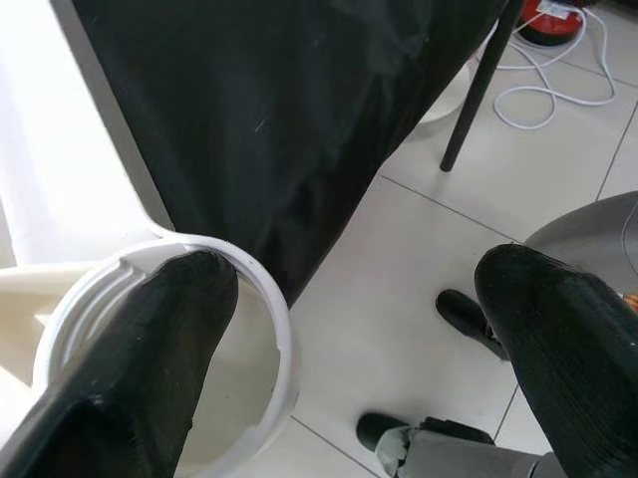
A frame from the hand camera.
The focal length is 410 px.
Please tell me the depth of the spot at x=586, y=329 as seen from the camera. Reply in plain English.
Looking through the camera, the spot at x=586, y=329 is about 64 millimeters away.
Estimate depth: the spot at x=180, y=218. Reply in plain English.
The spot at x=180, y=218 is at a depth of 135 millimeters.
Is the spot at x=606, y=71 more remote from the camera than the spot at x=586, y=295?
Yep.
Compute the depth of the spot at x=477, y=164 in camera coordinates. Reply in plain English.
The depth of the spot at x=477, y=164 is 945 millimeters.
Check whether the distance from the camera to the spot at x=537, y=290 is below 190 millimeters.
Yep.
500 millimeters: is the spot at x=576, y=69 farther than that from the camera?
Yep.
